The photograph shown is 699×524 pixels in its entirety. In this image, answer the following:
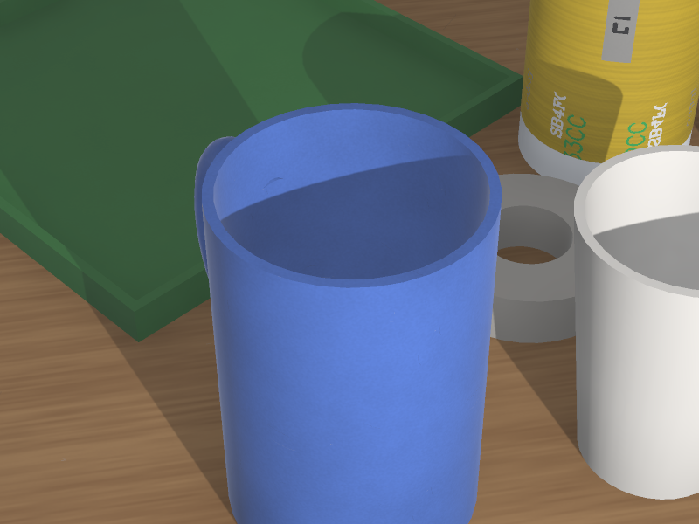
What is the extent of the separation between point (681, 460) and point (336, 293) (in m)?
0.139

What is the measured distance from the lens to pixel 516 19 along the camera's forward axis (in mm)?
640

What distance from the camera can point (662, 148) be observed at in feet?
1.351

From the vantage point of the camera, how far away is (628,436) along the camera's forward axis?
1.354ft

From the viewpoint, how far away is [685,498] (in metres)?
0.430

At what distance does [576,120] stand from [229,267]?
0.218 meters

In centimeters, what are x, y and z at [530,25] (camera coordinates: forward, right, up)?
(52.8, 6.8, 8.8)

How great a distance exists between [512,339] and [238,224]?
130 mm

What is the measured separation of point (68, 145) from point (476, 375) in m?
0.247

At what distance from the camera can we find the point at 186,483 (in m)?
0.435

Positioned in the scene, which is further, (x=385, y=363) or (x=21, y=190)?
(x=21, y=190)

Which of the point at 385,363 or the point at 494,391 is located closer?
the point at 385,363

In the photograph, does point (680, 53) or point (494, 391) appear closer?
point (494, 391)

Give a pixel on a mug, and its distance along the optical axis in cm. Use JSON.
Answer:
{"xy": [350, 354], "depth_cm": 34.6}

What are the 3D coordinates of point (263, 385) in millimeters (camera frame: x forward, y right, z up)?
(365, -22, -32)

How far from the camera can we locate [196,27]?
24.83 inches

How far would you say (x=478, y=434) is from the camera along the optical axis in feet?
1.316

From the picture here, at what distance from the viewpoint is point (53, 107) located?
0.584 m
